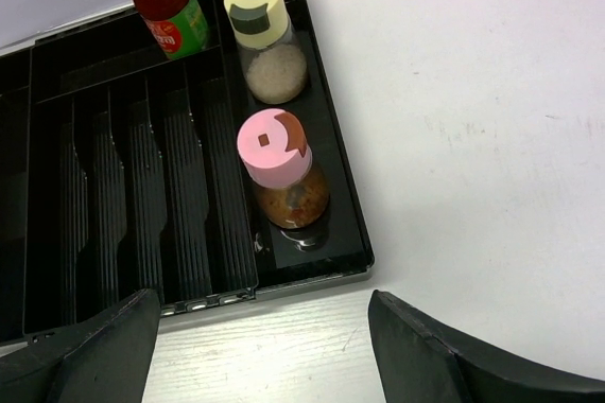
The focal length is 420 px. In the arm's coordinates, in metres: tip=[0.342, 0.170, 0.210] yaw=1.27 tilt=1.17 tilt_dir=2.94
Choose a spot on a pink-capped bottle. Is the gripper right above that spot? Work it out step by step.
Pink-capped bottle: at (280, 174)
Spot straight below the gripper: (324, 340)
Gap right in the image ≈ -0.014 m
Gap up in the image ≈ 0.107 m
Image right, in the arm's axes = (cos(yaw), sin(yaw)) = (cos(1.27), sin(1.27)) = (0.296, 0.955)
Image up, in the arm's axes = (-sin(yaw), cos(yaw)) = (-0.955, 0.296)
Move = gap right × image right + gap up × image up = -0.014 × (0.296, 0.955) + 0.107 × (-0.955, 0.296) = (-0.106, 0.018) m
Target = tip + move = (0.342, 0.170) + (-0.106, 0.018) = (0.236, 0.188) m
Distance to move = √((-0.106)² + 0.018²) = 0.108 m
Lined up (within 0.02 m)? 0.108 ≥ 0.02, so no
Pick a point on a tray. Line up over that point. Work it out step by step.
Tray: at (138, 179)
Spot straight below the gripper: (324, 340)
Gap right in the image ≈ -0.178 m
Gap up in the image ≈ 0.162 m
Image right, in the arm's axes = (cos(yaw), sin(yaw)) = (cos(1.27), sin(1.27)) = (0.296, 0.955)
Image up, in the arm's axes = (-sin(yaw), cos(yaw)) = (-0.955, 0.296)
Move = gap right × image right + gap up × image up = -0.178 × (0.296, 0.955) + 0.162 × (-0.955, 0.296) = (-0.207, -0.122) m
Target = tip + move = (0.342, 0.170) + (-0.207, -0.122) = (0.135, 0.048) m
Distance to move = √((-0.207)² + (-0.122)²) = 0.240 m
Lined up to begin with (within 0.02 m)? 0.240 ≥ 0.02, so no
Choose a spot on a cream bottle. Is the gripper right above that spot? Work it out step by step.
Cream bottle: at (269, 52)
Spot straight below the gripper: (324, 340)
Gap right in the image ≈ -0.027 m
Gap up in the image ≈ 0.236 m
Image right, in the arm's axes = (cos(yaw), sin(yaw)) = (cos(1.27), sin(1.27)) = (0.296, 0.955)
Image up, in the arm's axes = (-sin(yaw), cos(yaw)) = (-0.955, 0.296)
Move = gap right × image right + gap up × image up = -0.027 × (0.296, 0.955) + 0.236 × (-0.955, 0.296) = (-0.233, 0.044) m
Target = tip + move = (0.342, 0.170) + (-0.233, 0.044) = (0.109, 0.214) m
Distance to move = √((-0.233)² + 0.044²) = 0.237 m
Lined up (within 0.02 m)? 0.237 ≥ 0.02, so no
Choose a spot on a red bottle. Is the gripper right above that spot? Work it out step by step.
Red bottle: at (171, 15)
Spot straight below the gripper: (324, 340)
Gap right in the image ≈ -0.112 m
Gap up in the image ≈ 0.279 m
Image right, in the arm's axes = (cos(yaw), sin(yaw)) = (cos(1.27), sin(1.27)) = (0.296, 0.955)
Image up, in the arm's axes = (-sin(yaw), cos(yaw)) = (-0.955, 0.296)
Move = gap right × image right + gap up × image up = -0.112 × (0.296, 0.955) + 0.279 × (-0.955, 0.296) = (-0.300, -0.024) m
Target = tip + move = (0.342, 0.170) + (-0.300, -0.024) = (0.042, 0.146) m
Distance to move = √((-0.300)² + (-0.024)²) = 0.301 m
Lined up (within 0.02 m)? 0.301 ≥ 0.02, so no
